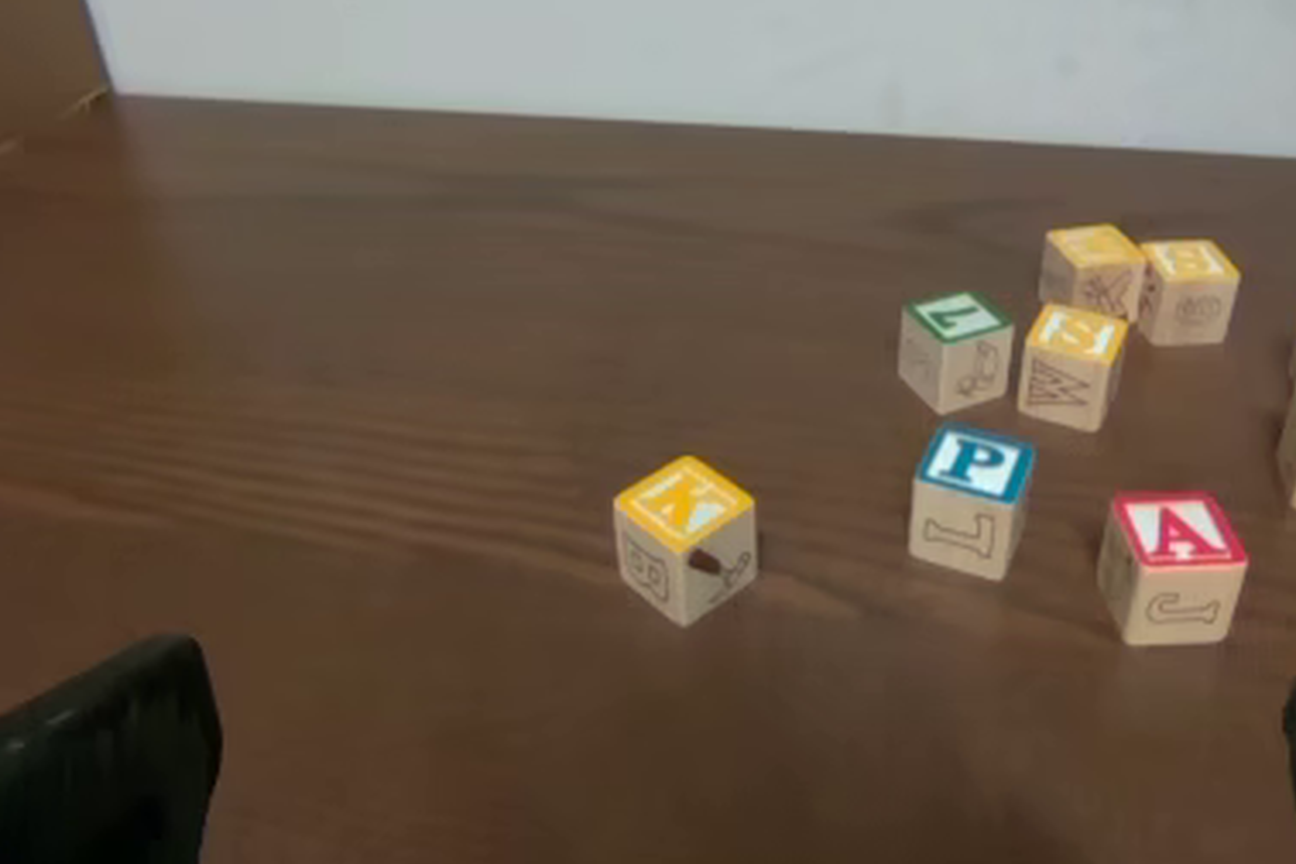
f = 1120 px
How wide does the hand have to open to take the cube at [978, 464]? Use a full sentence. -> For the cube at [978, 464], the width is 32 mm.
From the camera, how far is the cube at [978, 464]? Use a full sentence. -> Along the camera's viewing axis, the cube at [978, 464] is 331 mm out.
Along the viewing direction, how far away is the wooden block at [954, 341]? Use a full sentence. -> The z-distance from the camera to the wooden block at [954, 341] is 387 mm.
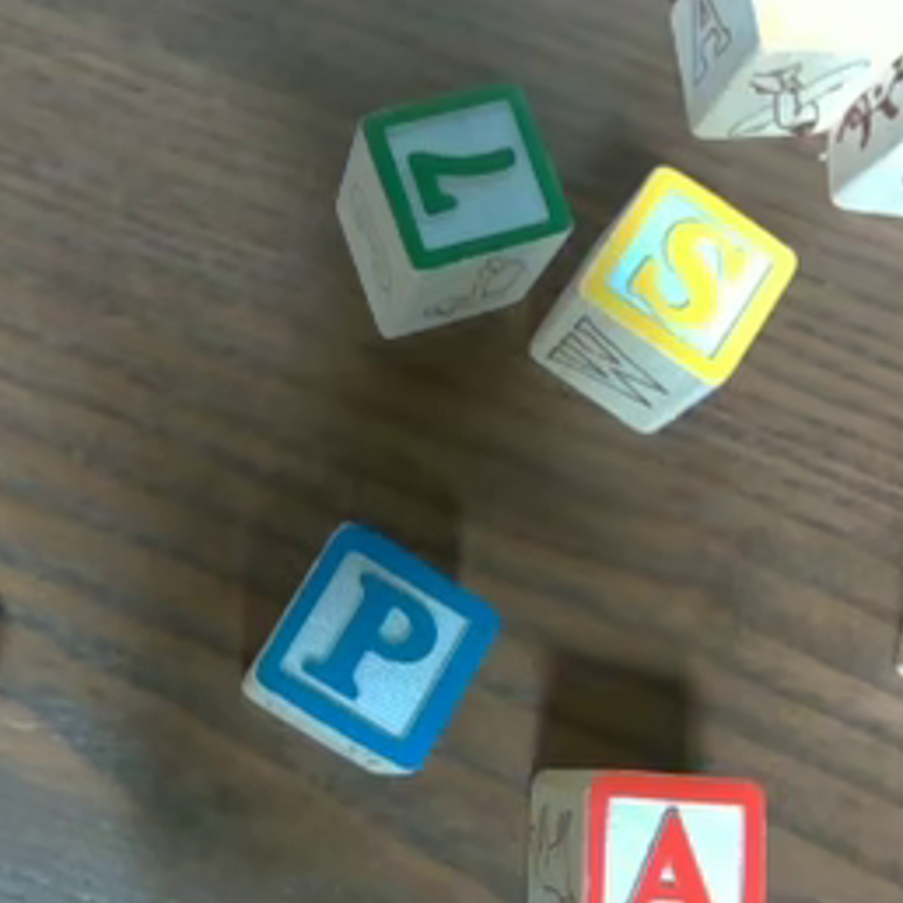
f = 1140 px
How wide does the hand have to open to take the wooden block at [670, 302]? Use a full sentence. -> For the wooden block at [670, 302], the width is 30 mm.
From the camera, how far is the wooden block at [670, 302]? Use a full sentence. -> Along the camera's viewing axis, the wooden block at [670, 302] is 193 mm out.
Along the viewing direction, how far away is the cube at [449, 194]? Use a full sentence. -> The z-distance from the camera to the cube at [449, 194] is 192 mm.
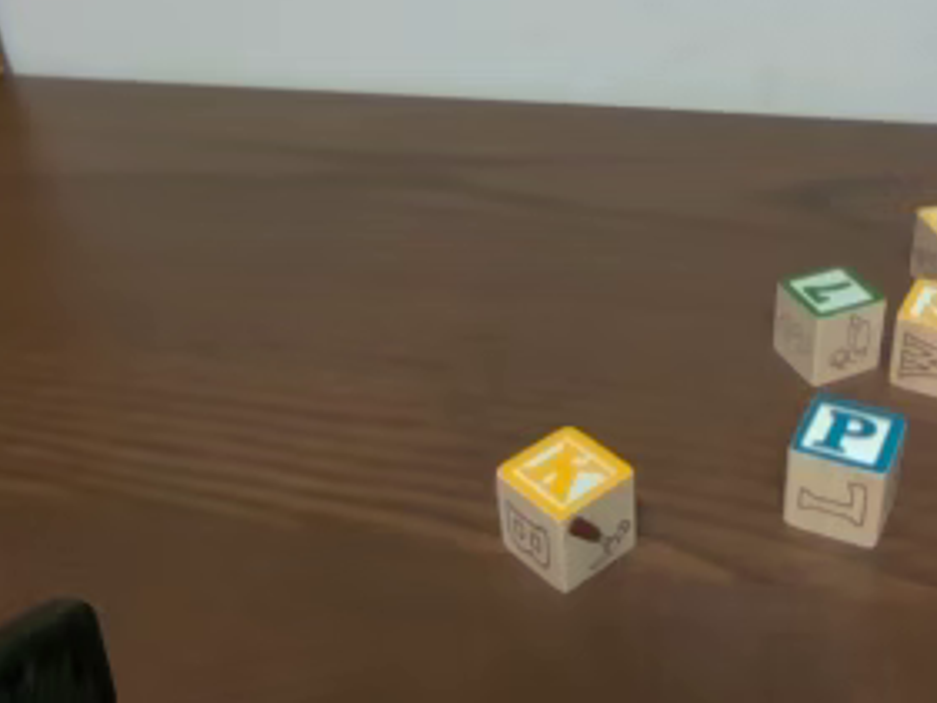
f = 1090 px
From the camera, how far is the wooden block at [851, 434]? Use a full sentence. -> Along the camera's viewing axis, the wooden block at [851, 434] is 331 mm out.
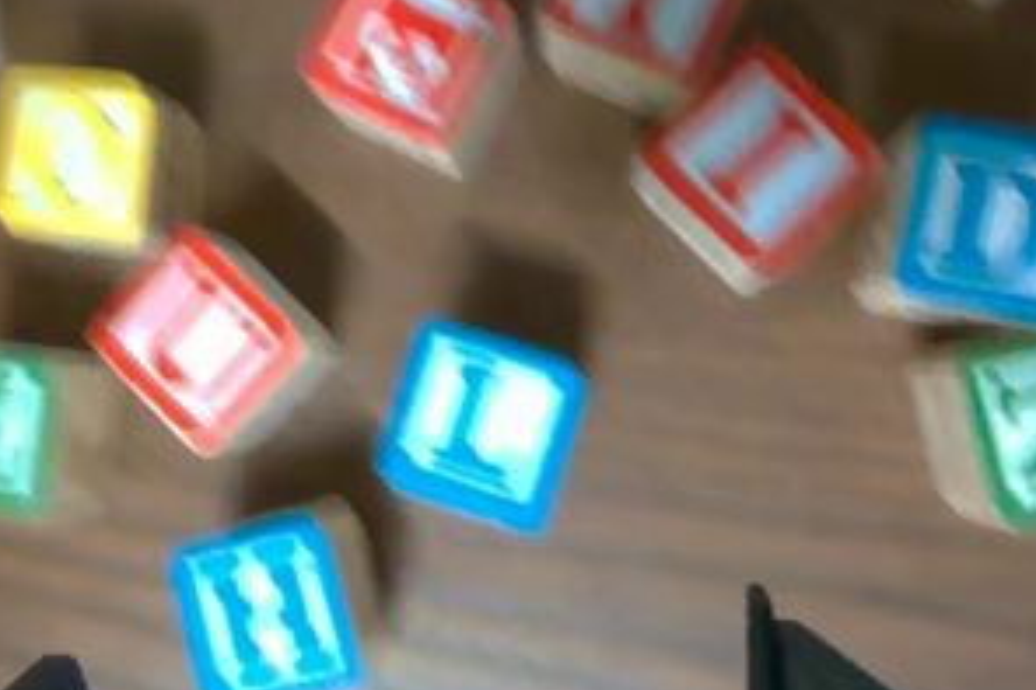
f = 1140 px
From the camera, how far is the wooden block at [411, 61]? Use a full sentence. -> Along the camera's viewing axis, the wooden block at [411, 61] is 209 mm out.
